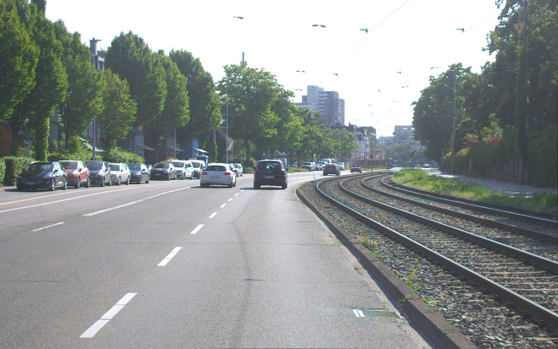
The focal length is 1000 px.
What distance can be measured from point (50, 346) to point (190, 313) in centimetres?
207

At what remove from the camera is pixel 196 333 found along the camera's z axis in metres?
8.79

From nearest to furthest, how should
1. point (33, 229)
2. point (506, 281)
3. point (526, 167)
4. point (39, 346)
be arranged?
point (39, 346) < point (506, 281) < point (33, 229) < point (526, 167)

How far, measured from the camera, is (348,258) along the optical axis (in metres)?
16.2

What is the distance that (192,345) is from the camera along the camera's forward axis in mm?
8314

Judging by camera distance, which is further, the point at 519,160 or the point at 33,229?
the point at 519,160

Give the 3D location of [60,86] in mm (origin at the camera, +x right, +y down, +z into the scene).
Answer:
(-12764, -4925, 58600)

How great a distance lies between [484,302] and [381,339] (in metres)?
3.23

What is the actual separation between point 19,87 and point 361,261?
39661mm

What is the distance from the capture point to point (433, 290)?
12.1 metres

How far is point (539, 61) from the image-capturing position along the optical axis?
236 ft

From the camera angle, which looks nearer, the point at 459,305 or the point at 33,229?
the point at 459,305

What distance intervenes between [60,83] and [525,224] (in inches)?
1500

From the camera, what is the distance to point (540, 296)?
40.5 feet

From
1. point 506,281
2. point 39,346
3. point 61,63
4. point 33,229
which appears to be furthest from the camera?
point 61,63

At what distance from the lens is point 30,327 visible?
30.5 ft

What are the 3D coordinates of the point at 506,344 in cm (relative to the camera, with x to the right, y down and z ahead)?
(197, 148, 856)

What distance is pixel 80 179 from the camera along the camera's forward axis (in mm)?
54787

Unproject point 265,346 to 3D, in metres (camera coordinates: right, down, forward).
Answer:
(-0.09, 1.45, 8.28)

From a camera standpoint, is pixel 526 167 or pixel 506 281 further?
pixel 526 167

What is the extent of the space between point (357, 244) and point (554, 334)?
8775 millimetres

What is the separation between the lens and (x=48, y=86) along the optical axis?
58.8m

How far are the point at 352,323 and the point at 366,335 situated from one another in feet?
2.25
